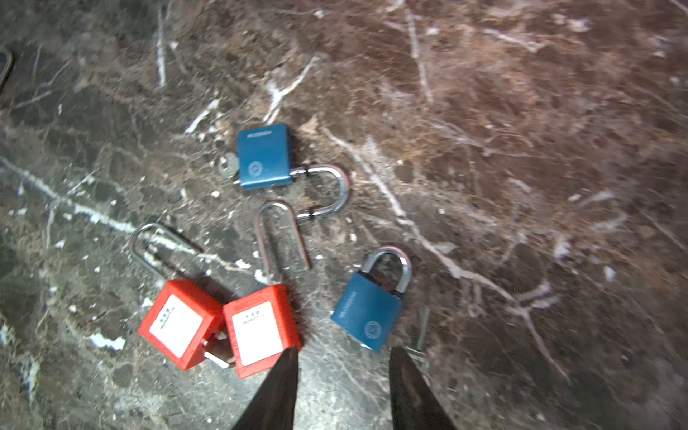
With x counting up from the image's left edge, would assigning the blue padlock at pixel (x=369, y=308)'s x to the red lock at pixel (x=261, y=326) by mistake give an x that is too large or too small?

too large

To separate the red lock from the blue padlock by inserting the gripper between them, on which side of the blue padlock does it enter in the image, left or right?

left

